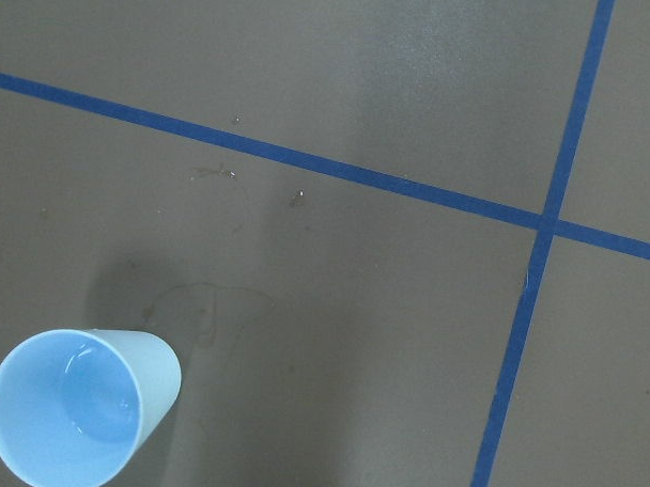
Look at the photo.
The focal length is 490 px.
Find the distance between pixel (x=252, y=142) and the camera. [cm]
roughly 31.7 cm

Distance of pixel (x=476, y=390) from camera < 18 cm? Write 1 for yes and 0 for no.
0

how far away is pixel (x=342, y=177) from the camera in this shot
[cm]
roughly 31.2 cm

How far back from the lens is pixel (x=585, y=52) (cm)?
roughly 30.6 cm

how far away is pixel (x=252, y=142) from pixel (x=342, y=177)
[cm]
roughly 6.2 cm

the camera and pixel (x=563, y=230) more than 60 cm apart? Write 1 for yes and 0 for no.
0

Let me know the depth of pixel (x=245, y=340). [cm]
roughly 31.1 cm

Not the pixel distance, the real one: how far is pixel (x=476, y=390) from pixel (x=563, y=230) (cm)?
roughly 11.2 cm

